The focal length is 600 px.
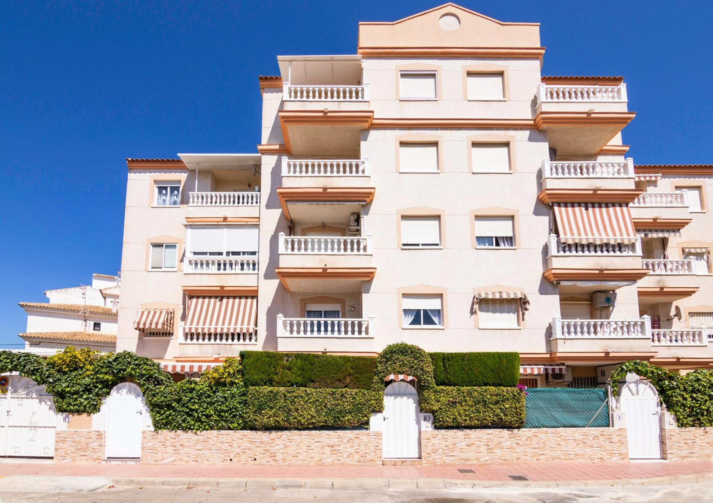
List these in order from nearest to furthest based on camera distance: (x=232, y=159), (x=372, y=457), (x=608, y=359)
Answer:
(x=372, y=457) → (x=608, y=359) → (x=232, y=159)

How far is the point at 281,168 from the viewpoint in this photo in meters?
26.0

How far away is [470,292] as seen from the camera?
2441cm

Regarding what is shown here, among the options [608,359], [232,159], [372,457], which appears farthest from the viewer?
[232,159]

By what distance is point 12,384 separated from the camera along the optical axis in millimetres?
20250

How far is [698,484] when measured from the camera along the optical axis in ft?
55.0

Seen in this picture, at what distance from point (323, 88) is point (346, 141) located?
2.55m

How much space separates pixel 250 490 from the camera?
53.2 feet

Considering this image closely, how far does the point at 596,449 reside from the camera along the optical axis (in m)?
19.6

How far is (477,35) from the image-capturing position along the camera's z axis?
2688cm

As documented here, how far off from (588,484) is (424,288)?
9968mm

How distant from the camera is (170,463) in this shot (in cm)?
1914

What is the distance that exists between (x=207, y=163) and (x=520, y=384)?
16944mm

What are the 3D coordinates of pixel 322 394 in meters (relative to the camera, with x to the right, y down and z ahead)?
(-1.12, 4.69, 19.77)

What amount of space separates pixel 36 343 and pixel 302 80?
30.3 m

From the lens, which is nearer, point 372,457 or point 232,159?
point 372,457

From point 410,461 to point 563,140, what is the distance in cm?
1547

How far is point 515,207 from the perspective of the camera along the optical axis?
82.8 ft

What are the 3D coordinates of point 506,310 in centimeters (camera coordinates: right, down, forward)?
(607, 238, 2444)

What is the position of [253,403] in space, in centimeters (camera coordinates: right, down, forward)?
(-334, 491, 1947)

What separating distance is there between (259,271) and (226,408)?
319 inches

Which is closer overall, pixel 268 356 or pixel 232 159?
pixel 268 356

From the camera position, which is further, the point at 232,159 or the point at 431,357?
the point at 232,159
